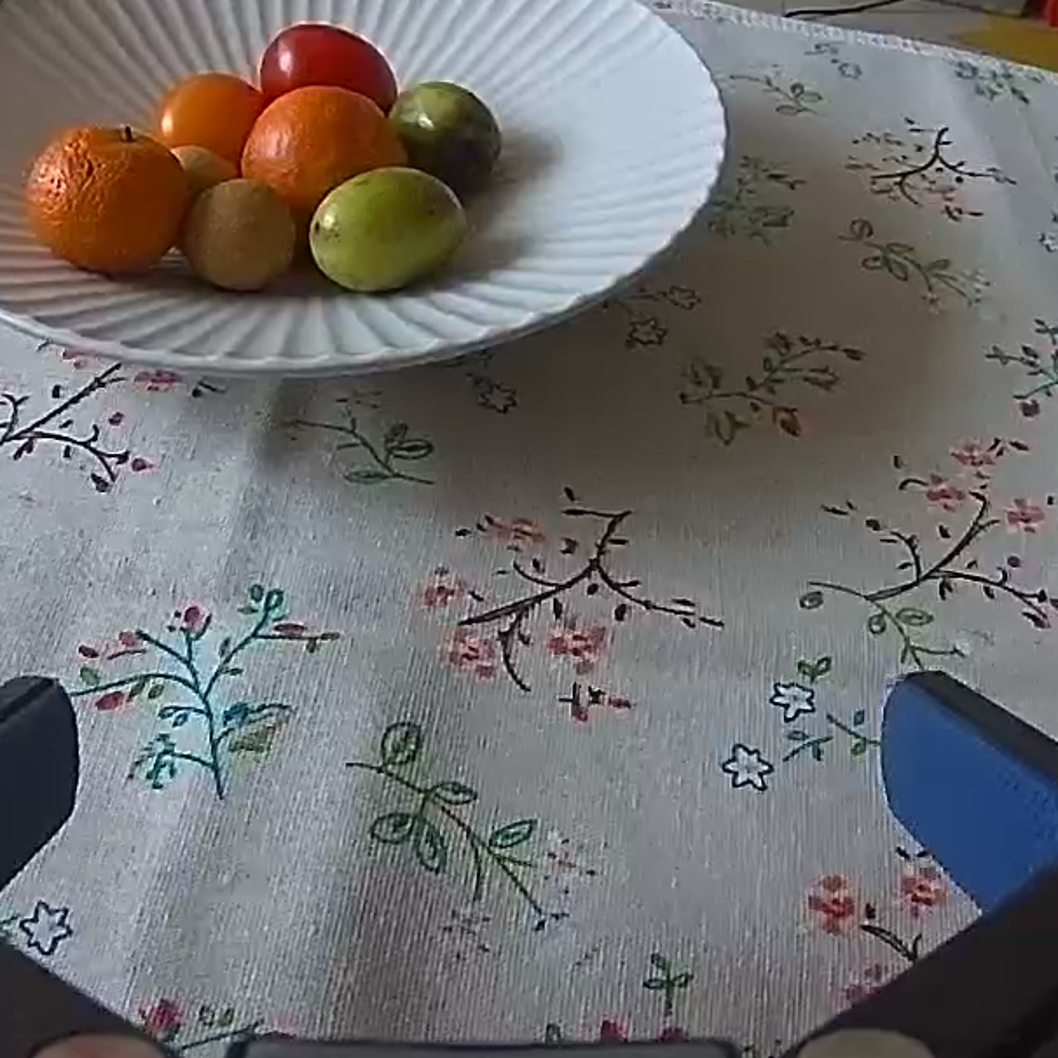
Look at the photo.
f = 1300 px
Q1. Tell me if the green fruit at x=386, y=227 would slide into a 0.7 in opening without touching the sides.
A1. no

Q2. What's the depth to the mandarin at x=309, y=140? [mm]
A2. Maybe 292 mm.

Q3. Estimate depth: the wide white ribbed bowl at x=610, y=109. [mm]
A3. About 328 mm.

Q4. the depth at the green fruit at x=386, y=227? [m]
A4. 0.273 m or so.

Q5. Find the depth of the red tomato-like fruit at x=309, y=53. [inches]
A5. The depth is 12.8 in.

